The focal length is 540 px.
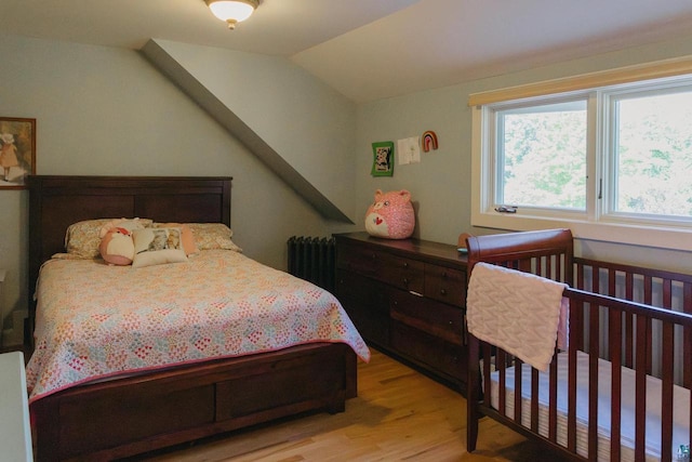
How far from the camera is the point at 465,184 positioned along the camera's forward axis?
3.47 metres

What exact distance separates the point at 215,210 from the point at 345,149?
45.7 inches

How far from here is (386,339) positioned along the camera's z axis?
354 centimetres

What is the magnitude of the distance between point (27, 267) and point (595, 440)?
11.7 feet

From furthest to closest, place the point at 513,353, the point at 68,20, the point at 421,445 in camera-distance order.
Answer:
the point at 68,20
the point at 421,445
the point at 513,353

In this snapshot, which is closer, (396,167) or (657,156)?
(657,156)

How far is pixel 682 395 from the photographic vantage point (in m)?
2.08

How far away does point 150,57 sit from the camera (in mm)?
3920

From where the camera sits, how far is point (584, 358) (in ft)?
8.07

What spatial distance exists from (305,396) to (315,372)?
0.40 ft

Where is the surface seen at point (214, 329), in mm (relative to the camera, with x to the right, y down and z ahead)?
(-577, 432, 2375)

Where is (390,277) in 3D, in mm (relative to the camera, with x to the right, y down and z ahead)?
(285, 295, 3428)

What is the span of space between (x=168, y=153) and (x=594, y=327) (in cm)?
330

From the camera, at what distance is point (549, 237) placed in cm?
258

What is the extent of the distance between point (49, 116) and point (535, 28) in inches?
123

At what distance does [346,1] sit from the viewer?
9.04 ft

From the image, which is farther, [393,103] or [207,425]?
[393,103]

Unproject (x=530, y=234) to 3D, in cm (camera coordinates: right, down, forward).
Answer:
(85, 1, 250)

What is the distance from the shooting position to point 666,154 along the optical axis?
99.0 inches

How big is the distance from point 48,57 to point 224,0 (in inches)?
67.9

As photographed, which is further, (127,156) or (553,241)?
(127,156)

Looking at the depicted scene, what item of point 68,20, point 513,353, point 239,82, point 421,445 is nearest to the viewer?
point 513,353

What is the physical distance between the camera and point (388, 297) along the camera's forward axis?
11.4 ft
